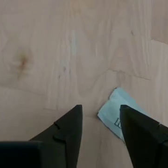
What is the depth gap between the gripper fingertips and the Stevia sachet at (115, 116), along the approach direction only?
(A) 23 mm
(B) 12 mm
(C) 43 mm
B
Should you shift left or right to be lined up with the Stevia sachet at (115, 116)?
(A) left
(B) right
B
